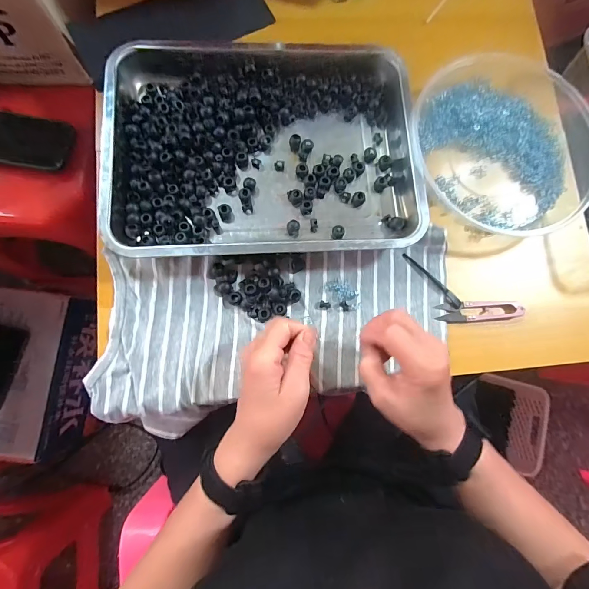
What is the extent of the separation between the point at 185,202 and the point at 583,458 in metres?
1.195

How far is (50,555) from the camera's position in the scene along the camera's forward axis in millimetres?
633

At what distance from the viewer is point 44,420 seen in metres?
0.672

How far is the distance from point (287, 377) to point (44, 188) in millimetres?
455

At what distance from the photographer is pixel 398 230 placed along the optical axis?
39.8 cm

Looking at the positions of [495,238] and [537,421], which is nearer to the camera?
[495,238]

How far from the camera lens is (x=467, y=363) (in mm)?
501

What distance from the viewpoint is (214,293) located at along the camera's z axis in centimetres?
38.1

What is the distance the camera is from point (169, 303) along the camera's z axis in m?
0.381

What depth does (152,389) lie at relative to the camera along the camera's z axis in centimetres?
36.4

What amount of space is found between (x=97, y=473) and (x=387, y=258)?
878 millimetres

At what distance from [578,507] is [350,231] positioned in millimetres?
1072

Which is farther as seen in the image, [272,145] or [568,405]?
[568,405]

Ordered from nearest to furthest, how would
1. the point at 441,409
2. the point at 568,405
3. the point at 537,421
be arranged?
the point at 441,409 → the point at 537,421 → the point at 568,405

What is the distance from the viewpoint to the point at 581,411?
0.935 m

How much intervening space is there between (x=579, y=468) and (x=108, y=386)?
1.181 metres

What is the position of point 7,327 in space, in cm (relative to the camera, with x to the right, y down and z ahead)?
(-58.5, 6.8, 69.2)

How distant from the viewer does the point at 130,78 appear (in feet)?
1.299

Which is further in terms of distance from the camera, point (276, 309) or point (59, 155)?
point (59, 155)

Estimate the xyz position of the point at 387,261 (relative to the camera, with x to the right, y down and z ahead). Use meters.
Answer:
(0.110, -0.039, 0.402)

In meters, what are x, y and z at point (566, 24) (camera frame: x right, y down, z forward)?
(0.513, -0.508, 0.639)

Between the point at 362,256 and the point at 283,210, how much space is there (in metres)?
0.107

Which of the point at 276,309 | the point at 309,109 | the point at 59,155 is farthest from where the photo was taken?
the point at 59,155
